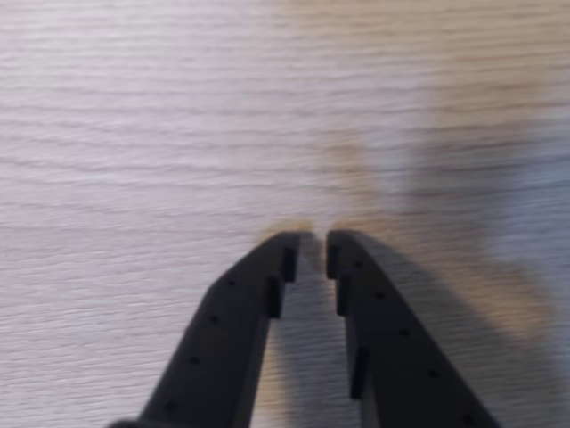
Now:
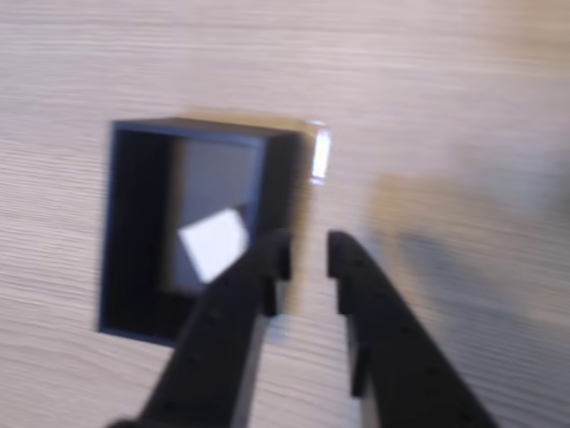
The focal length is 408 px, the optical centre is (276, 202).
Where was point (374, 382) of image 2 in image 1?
on the gripper
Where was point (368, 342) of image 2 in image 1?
on the gripper
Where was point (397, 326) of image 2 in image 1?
on the gripper
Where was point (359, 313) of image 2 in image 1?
on the gripper
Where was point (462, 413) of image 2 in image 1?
on the gripper
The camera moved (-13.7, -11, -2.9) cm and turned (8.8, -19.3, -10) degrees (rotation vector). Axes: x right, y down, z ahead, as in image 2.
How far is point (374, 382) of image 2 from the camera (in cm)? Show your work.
Match in image 1: it moves with the camera, so can't triangulate
Depth ≈ 7.0 cm
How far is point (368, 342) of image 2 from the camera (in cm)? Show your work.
Match in image 1: it moves with the camera, so can't triangulate
Depth ≈ 7.9 cm
